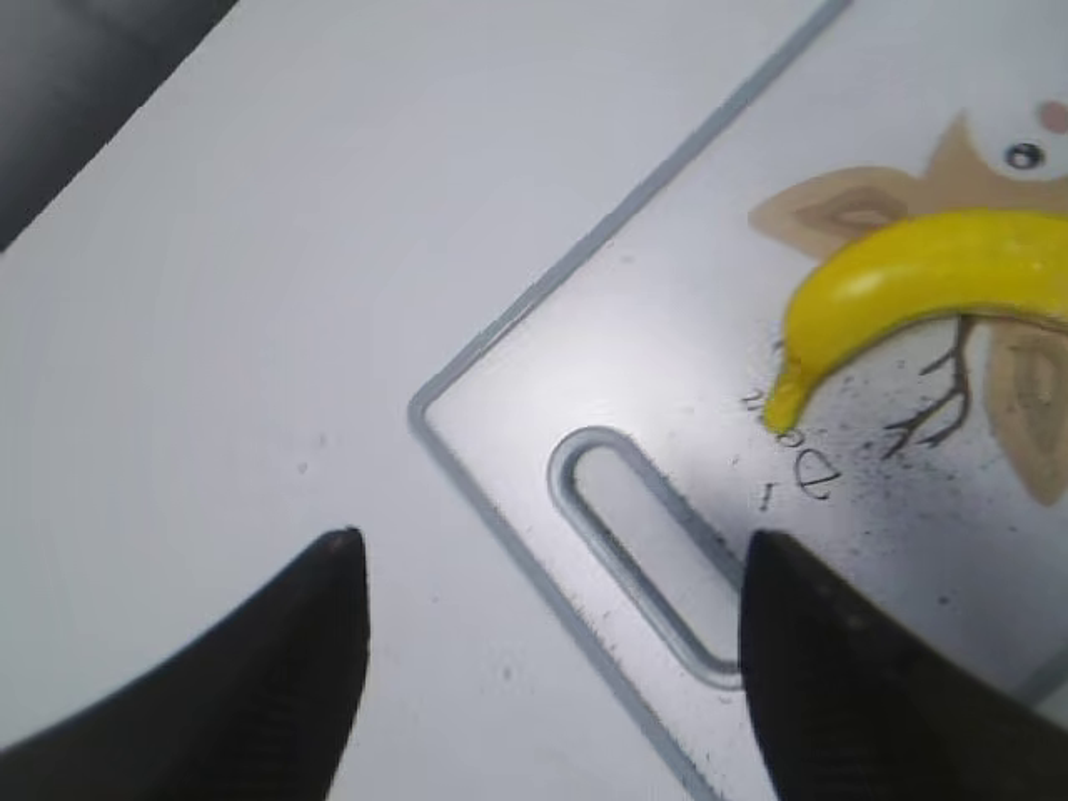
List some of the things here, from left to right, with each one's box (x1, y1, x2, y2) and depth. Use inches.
white cutting board: [412, 0, 1068, 799]; 12.7 in
yellow toy banana: [764, 209, 1068, 432]; 10.4 in

